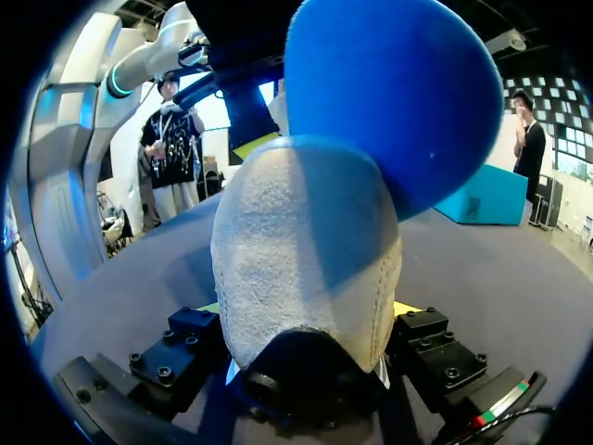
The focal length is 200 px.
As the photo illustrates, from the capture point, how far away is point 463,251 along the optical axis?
0.731 ft

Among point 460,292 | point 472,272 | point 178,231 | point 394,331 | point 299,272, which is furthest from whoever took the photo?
point 178,231

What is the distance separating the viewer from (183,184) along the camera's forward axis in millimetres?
1228

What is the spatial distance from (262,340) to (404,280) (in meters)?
0.17

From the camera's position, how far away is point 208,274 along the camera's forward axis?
0.625 ft

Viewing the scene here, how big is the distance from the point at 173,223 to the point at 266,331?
398mm

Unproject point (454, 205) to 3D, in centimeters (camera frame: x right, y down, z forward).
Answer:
(31.8, -4.9, 34.0)

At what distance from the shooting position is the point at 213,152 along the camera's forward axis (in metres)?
3.58

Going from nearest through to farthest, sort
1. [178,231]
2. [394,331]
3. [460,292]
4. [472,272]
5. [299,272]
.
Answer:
[299,272]
[394,331]
[460,292]
[472,272]
[178,231]

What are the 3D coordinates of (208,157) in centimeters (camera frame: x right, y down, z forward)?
(-187.9, -132.3, 313.2)

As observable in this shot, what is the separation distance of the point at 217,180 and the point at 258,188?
3.98 meters

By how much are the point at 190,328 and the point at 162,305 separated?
4.61 inches

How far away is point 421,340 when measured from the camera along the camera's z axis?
0.207ft

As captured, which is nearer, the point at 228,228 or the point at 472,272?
the point at 228,228

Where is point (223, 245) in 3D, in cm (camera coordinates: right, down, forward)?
(-3.0, 0.6, 6.4)

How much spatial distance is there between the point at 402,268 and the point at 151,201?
302.5cm

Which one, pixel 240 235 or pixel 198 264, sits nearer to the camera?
pixel 240 235

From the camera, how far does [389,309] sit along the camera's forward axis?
66 mm

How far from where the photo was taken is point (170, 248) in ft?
0.79

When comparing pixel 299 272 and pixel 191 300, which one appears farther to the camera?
pixel 191 300

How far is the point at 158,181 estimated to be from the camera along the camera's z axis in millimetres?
1066

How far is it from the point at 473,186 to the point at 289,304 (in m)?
0.44

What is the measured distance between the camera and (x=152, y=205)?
6.849 feet
